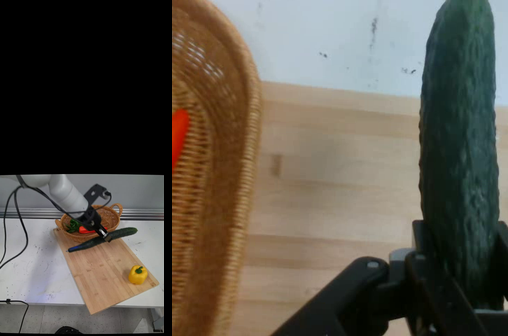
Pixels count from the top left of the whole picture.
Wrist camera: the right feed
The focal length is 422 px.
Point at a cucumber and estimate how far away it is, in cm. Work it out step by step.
Pixel: (459, 153)
Endpoints: (420, 156), (496, 153)
Size in pixels = √((496 - 420)² + (156 - 153)²) = 76 px
Actual size ≈ 2.8 cm
Distance from the camera = focal length × actual size / size in pixels = 422 × 2.8 / 76 = 15.5 cm
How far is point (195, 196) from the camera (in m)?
0.32
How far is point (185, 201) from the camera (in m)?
0.32
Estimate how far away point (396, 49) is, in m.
0.42
